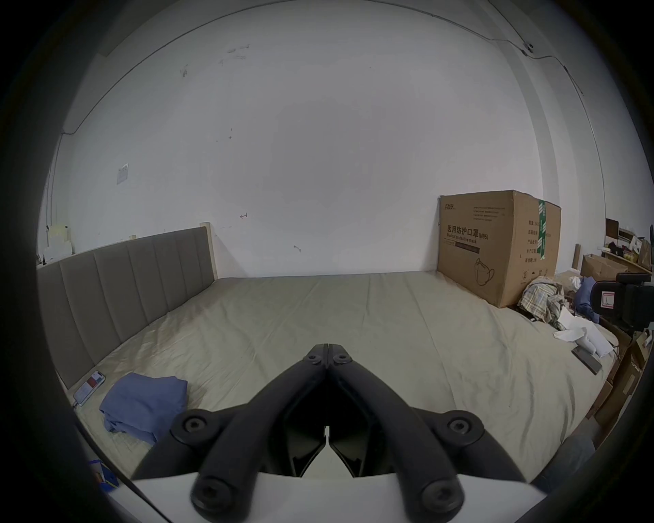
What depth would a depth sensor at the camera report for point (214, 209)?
43.6in

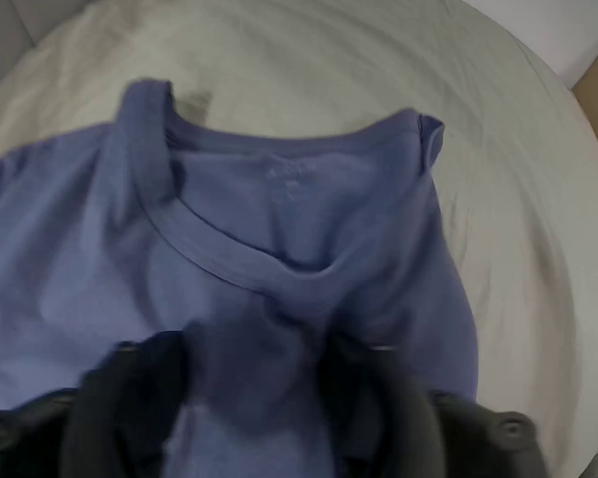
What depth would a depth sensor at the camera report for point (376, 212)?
5.9in

